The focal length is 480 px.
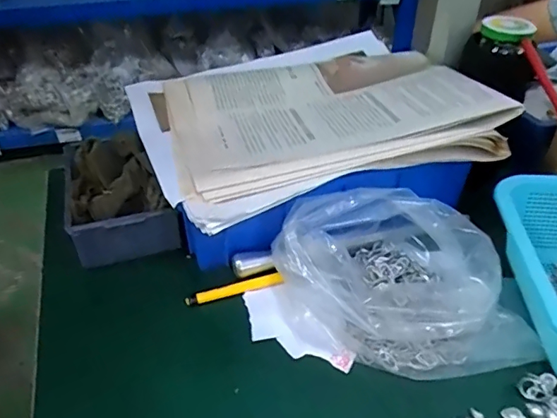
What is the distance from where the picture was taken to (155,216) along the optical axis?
1.355 ft

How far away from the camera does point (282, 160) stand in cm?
37.4

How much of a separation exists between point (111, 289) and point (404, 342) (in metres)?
0.259

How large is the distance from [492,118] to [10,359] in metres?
1.494

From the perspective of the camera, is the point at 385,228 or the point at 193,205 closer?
the point at 193,205

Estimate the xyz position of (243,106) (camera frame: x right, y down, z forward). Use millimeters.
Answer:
(-32, -94, 444)

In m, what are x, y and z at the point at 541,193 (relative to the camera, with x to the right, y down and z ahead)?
(0.229, -0.014, 0.421)

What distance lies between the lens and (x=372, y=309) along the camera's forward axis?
1.185 feet

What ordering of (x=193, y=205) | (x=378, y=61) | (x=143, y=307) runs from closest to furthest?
1. (x=193, y=205)
2. (x=143, y=307)
3. (x=378, y=61)

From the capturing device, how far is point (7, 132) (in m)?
2.537

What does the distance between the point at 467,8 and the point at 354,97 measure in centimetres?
15.1

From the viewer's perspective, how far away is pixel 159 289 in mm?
437

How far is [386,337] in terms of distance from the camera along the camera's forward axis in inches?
14.39

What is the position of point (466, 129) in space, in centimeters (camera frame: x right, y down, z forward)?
(15.1, -6.4, 38.9)

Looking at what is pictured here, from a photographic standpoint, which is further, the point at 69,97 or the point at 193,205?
the point at 69,97

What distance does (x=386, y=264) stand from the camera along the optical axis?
40.1cm

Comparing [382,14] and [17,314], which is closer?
[17,314]

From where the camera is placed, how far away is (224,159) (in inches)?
14.54

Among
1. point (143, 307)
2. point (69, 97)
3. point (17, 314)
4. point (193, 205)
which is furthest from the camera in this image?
point (69, 97)

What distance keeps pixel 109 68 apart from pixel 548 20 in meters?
1.618

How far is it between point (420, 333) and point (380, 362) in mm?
39

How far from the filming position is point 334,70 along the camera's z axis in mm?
498

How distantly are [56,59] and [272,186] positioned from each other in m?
2.501
